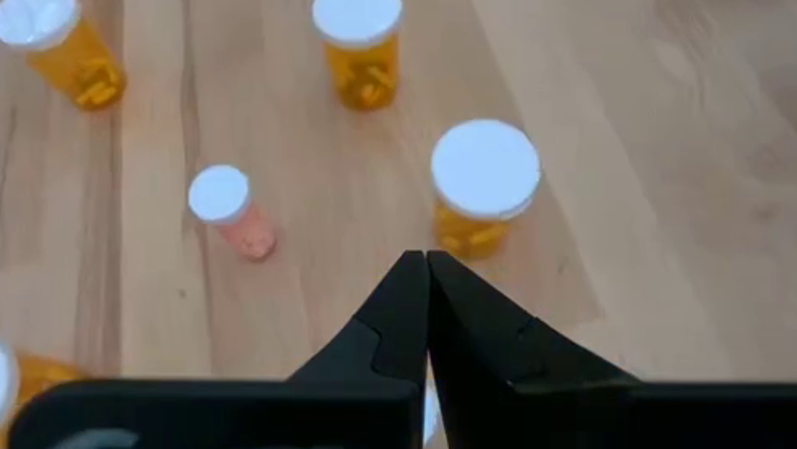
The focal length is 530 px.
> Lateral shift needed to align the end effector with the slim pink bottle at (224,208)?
Left: 0.074 m.
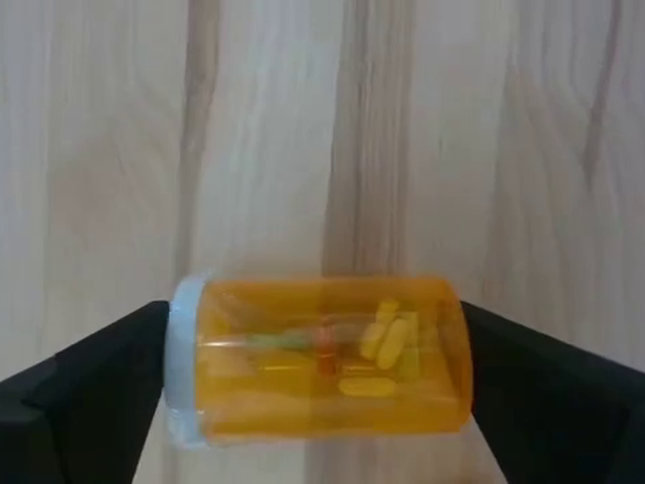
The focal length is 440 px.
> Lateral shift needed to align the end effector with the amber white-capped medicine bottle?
Left: 0.001 m.
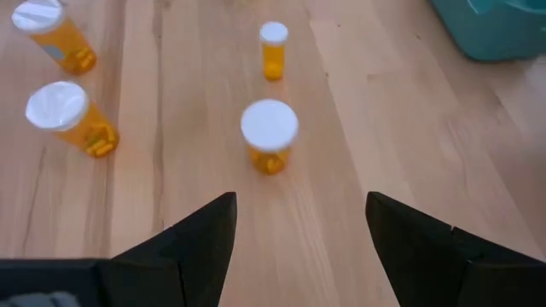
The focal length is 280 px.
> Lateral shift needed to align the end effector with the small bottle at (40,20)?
Left: 0.235 m.
